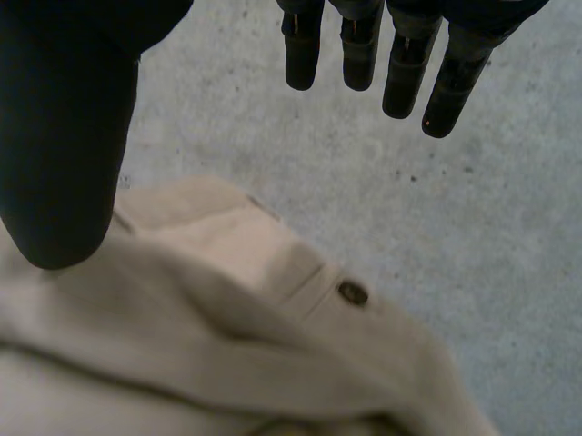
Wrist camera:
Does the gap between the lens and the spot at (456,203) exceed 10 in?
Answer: Yes.
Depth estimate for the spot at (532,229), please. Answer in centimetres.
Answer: Somewhere near 49.1 cm.
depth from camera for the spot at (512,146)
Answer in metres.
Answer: About 0.483 m.
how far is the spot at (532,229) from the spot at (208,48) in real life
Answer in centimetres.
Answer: Best guess: 53.3 cm.
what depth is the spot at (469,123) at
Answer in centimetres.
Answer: It's 48.8 cm away.
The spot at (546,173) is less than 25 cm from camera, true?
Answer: No.
